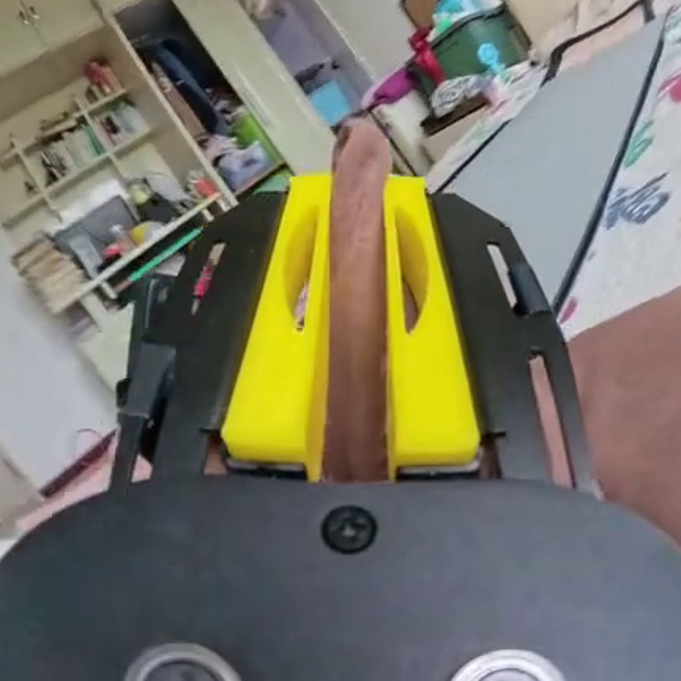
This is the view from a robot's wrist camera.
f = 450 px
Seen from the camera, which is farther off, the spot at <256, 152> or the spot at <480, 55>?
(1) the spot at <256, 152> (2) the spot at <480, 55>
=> (1)
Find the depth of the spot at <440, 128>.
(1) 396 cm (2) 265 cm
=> (2)
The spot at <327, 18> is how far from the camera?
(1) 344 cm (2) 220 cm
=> (1)
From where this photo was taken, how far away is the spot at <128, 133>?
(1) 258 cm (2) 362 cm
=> (2)
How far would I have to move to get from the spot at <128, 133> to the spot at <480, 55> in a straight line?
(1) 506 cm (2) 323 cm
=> (2)
